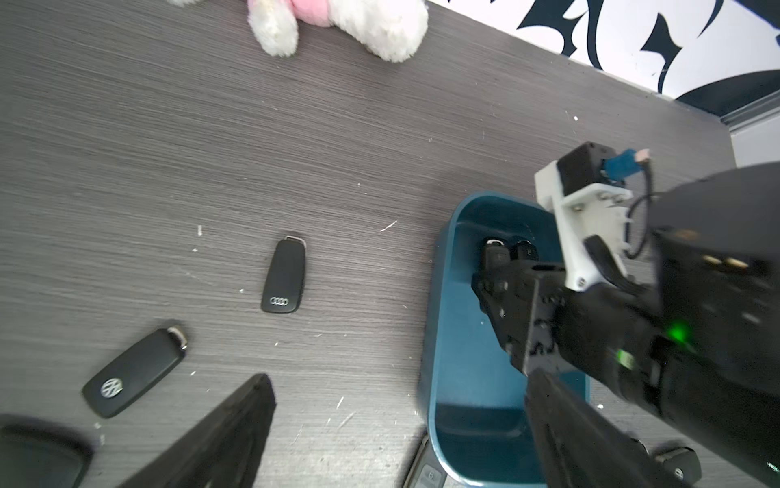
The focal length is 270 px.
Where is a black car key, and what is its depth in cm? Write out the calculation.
Location: (147, 361)
Edge pixels: (124, 351), (152, 386)
Size in pixels = √((152 - 124)² + (386 - 351)²) = 45 px
Real size ≈ 3.4 cm
Depth = focal length · real size / size in pixels = 270 · 3.4 / 45 = 20.4 cm
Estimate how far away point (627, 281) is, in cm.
16.2
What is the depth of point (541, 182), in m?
0.211
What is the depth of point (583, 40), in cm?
48.0
